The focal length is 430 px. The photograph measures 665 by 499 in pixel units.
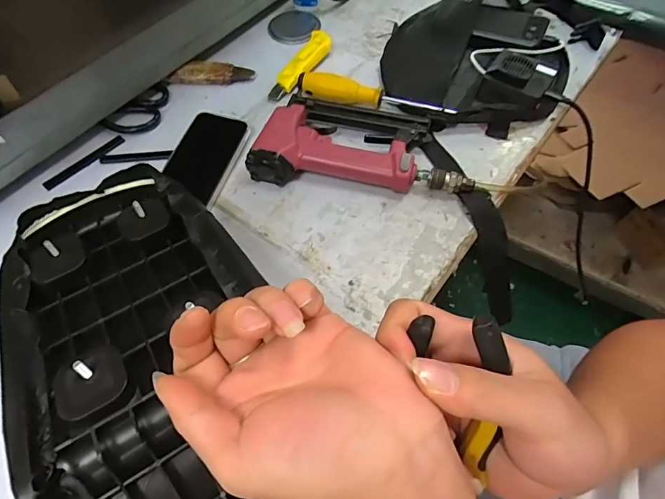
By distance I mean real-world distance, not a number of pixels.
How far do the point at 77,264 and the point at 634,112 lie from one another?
1300 millimetres

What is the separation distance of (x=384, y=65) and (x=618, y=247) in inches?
39.59

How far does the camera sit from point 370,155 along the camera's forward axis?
1.617 ft

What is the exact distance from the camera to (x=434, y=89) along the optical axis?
60.5 centimetres

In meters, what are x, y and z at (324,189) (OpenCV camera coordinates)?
(-0.010, -0.071, 0.508)

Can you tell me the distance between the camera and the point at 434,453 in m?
0.176

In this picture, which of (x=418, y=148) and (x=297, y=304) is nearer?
(x=297, y=304)

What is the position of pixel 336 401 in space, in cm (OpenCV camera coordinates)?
(0.2, 6.4, 18.0)

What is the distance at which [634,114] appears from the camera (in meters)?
1.116

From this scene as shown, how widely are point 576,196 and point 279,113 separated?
999 mm

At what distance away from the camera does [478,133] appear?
553 mm

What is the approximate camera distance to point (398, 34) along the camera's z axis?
650 mm

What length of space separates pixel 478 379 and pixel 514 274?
1142 millimetres

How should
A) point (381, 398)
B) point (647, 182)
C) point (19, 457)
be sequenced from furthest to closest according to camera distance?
1. point (647, 182)
2. point (19, 457)
3. point (381, 398)

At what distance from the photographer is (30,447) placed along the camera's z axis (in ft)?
0.844

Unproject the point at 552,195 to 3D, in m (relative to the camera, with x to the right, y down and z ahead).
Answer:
(0.596, -0.147, 1.182)

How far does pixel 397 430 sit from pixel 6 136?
20.27 inches

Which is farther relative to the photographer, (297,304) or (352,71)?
(352,71)

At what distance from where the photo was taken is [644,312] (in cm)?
116.5

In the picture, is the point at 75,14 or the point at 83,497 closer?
the point at 83,497

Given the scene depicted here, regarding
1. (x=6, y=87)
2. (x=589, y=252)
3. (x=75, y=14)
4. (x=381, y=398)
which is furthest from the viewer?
(x=589, y=252)

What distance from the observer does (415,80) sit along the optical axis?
0.602m

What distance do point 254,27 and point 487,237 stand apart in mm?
474
